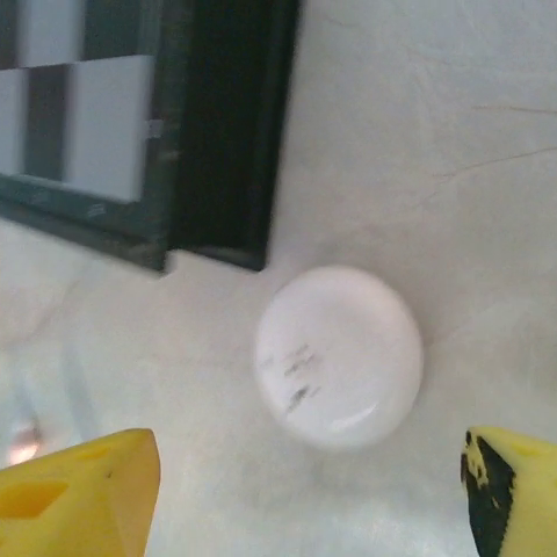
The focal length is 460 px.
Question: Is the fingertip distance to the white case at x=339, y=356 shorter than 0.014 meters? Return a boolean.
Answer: False

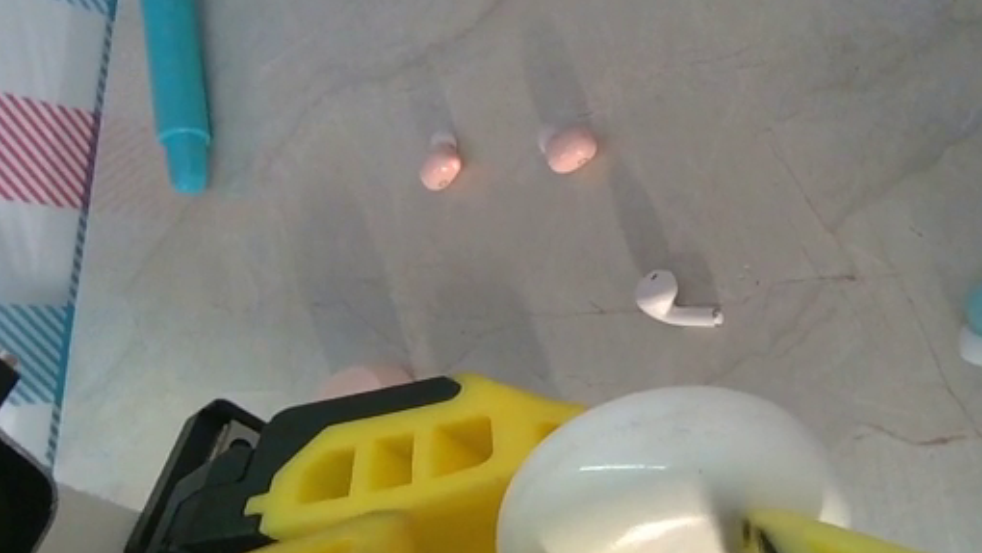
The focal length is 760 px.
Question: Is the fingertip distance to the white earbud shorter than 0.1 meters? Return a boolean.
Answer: False

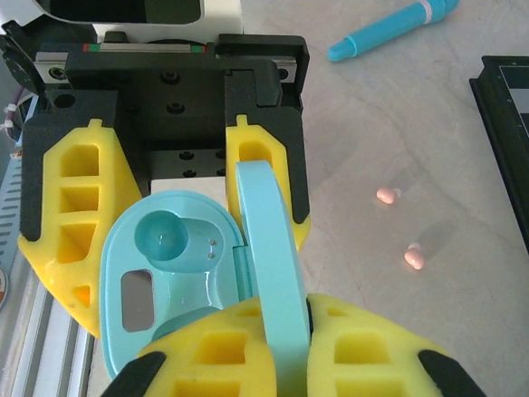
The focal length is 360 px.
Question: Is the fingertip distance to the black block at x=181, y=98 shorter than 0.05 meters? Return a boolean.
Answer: False

